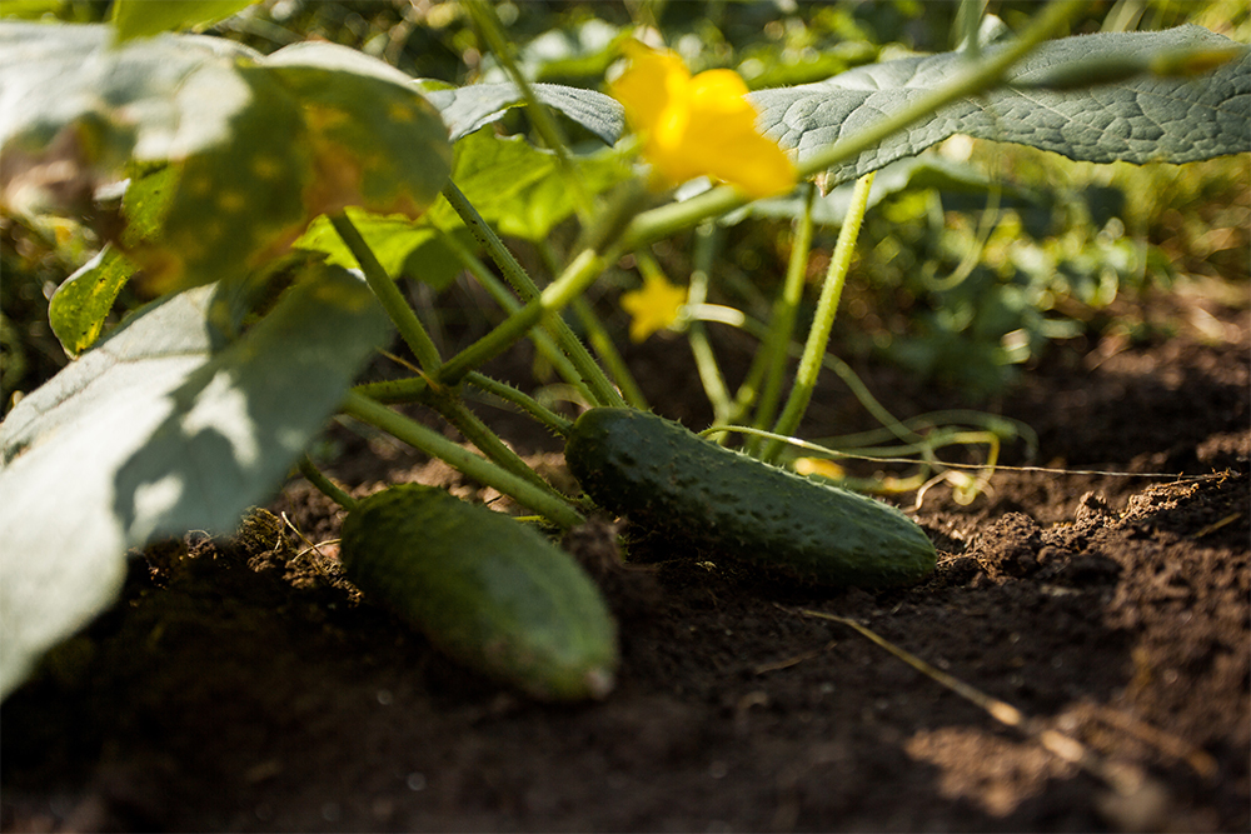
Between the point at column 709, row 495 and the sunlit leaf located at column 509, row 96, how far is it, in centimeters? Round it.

12 cm

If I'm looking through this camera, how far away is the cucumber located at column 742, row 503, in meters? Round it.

0.29 m

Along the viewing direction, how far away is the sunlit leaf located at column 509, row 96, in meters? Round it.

0.28 m

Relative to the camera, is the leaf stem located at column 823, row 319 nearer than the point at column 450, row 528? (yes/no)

No

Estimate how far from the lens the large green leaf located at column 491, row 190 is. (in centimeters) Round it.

39 cm

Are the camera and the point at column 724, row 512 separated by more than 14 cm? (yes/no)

Yes

